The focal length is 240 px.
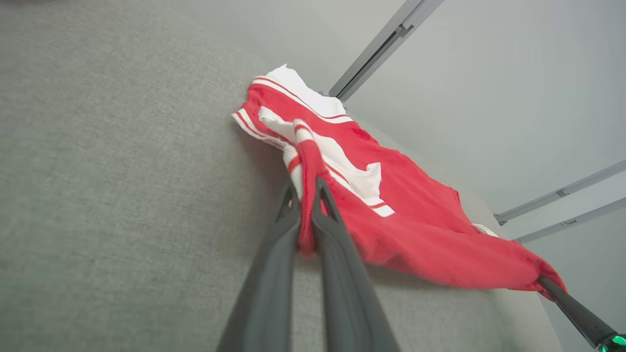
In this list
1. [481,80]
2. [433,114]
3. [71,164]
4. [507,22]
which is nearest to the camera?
[71,164]

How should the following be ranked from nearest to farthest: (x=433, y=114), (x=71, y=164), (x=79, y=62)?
(x=71, y=164) < (x=79, y=62) < (x=433, y=114)

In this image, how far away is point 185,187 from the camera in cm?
16.6

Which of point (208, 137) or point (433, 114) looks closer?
point (208, 137)

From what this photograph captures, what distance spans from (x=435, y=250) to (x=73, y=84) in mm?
332

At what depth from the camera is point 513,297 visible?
0.382 m

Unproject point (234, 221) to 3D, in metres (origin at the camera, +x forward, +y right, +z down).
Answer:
(0.173, -0.056, 0.038)

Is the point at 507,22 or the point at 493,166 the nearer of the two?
the point at 507,22

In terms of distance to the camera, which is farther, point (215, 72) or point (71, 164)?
point (215, 72)

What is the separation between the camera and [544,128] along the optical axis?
0.782 meters

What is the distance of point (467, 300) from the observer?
0.290m

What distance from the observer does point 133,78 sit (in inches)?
7.50

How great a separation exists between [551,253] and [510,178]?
0.470 meters

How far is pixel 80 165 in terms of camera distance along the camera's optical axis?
0.138 m

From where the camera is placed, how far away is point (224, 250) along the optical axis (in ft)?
0.522

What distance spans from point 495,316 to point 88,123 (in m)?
0.487

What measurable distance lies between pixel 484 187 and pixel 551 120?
359mm

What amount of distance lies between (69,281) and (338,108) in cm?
31.3

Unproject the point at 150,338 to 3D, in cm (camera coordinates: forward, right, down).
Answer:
(11.8, -8.3, 8.7)

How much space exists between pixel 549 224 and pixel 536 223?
51 mm

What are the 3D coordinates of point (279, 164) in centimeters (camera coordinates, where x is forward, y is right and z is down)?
(22.7, -3.1, -0.5)

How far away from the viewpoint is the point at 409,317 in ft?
0.728

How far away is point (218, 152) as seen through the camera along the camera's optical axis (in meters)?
0.197
